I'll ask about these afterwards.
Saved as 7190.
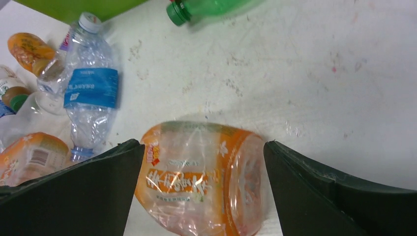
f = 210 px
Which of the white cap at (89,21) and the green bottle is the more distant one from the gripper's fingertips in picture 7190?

The white cap.

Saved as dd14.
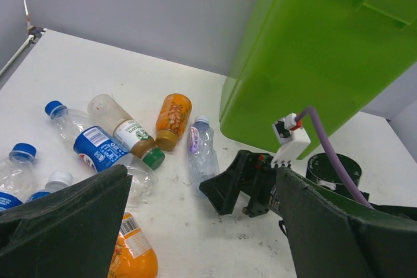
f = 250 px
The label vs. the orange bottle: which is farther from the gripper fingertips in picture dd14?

The orange bottle.

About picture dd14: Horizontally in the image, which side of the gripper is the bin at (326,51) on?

Right.

